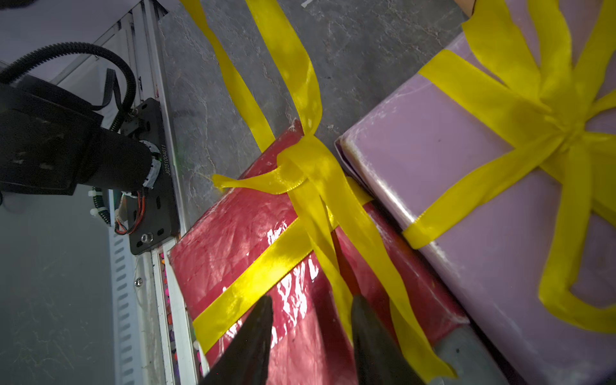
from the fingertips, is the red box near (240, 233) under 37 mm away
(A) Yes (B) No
B

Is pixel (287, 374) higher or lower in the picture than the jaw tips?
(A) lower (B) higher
A

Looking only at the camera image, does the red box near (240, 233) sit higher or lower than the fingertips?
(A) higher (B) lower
A

